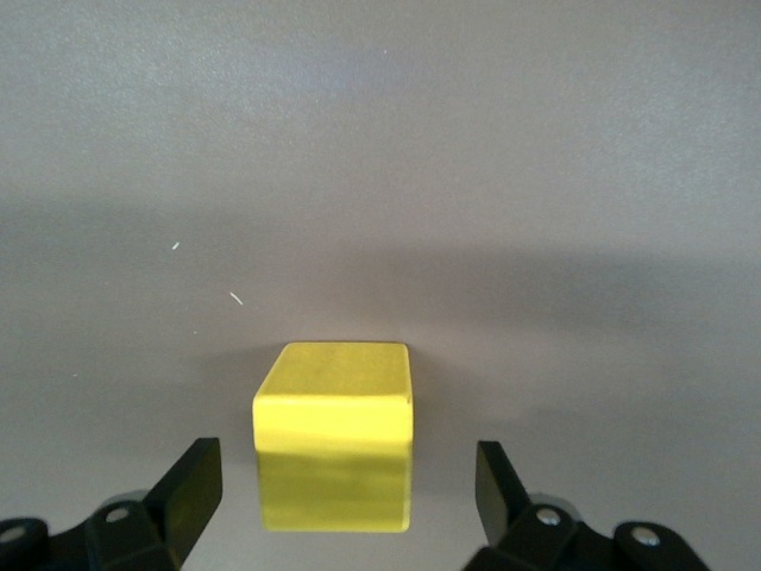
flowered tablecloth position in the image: Flowered tablecloth not visible
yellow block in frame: Yes
